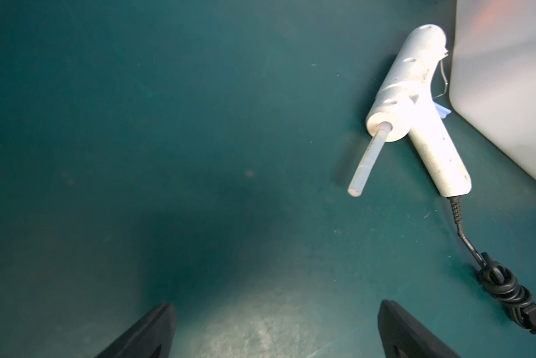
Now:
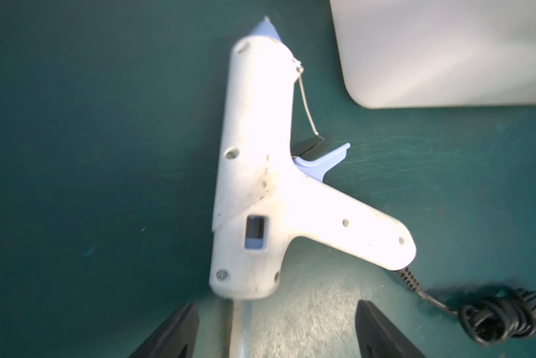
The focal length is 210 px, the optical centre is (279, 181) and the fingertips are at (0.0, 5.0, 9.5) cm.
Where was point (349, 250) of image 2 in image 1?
[435, 158]
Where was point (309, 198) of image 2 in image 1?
[432, 113]
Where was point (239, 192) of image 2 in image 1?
[412, 73]
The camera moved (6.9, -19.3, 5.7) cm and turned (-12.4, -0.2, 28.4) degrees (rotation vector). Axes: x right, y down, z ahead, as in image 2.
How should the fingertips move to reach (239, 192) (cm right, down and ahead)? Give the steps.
In image 1: (412, 73)
Lens distortion: small
Without the rotation = (412, 73) rotated by (12.4, 0.2, -28.4) degrees = (346, -57)
Shift in y = -57 - 192 = -249 px
Pixels from centre = -57 - 181 = -238 px
Depth = (focal length * move down - pixels from centre * move ahead) / shift = (210 * (-19.3) - (-238) * 5.7) / (-249) = (-4053 - (-1356.6)) / (-249) = -2696.4 / (-249) = 10.8 cm
Right of the camera = (x - centre x) * depth / focal length = (239 - 279) * 10.8 / 210 = -2.1 cm
Down from the camera = (y - centre y) * depth / focal length = (192 - 181) * 10.8 / 210 = 0.6 cm
From the fingertips = (right, down, depth) - fingertips = (-2.1, 0.6, 10.8) - (0.0, 5.0, 9.5) = (-2.1, -4.4, 1.3) cm
If I closed now, would that point be between the fingertips? no
